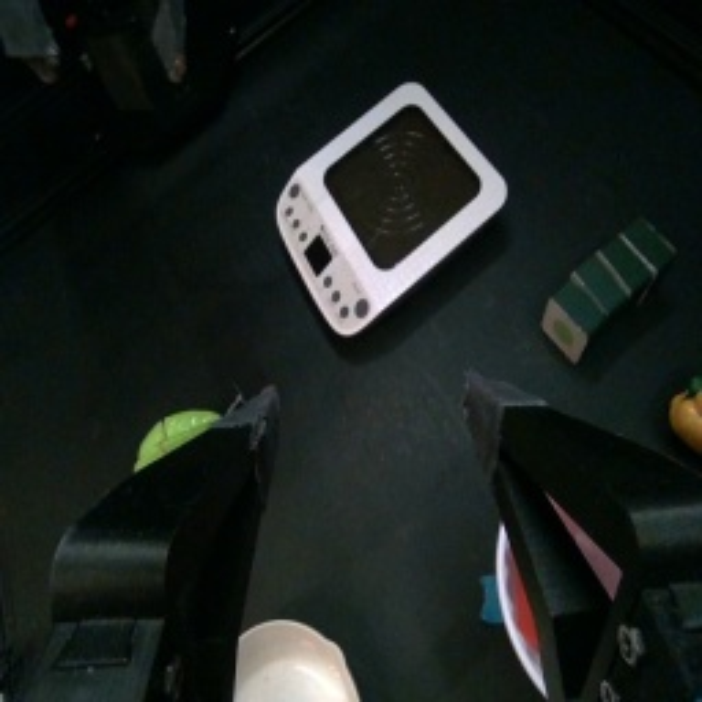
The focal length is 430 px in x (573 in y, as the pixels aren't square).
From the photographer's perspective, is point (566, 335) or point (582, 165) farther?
point (582, 165)

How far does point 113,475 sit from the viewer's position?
1.284 feet

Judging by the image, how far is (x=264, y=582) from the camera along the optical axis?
0.336 m

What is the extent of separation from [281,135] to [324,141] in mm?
54

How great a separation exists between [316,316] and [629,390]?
26.4 cm

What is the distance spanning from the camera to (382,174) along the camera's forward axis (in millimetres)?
404

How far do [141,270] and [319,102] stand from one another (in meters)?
0.243

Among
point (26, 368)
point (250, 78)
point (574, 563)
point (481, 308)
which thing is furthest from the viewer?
point (250, 78)

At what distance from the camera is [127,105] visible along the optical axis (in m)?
0.489

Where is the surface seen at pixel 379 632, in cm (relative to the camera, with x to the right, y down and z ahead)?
(1.9, 15.4, 31.1)

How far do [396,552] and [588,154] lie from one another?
330 millimetres

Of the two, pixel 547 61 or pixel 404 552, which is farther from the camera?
pixel 547 61

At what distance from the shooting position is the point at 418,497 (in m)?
0.337

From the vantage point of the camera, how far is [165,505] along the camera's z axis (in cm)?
8.0

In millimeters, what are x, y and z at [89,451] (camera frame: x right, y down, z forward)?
(-250, 72, 404)

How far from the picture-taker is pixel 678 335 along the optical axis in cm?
34.0

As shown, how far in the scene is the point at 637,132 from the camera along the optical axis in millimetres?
407

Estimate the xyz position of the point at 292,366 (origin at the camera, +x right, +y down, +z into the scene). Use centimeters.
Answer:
(-5.6, 1.1, 39.4)

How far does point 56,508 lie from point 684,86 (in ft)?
2.184

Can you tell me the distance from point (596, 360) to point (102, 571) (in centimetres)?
36.4

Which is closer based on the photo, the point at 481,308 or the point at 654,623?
the point at 654,623

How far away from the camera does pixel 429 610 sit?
31.0 cm

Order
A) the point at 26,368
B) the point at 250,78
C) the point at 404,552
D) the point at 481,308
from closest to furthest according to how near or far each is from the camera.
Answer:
1. the point at 404,552
2. the point at 481,308
3. the point at 26,368
4. the point at 250,78
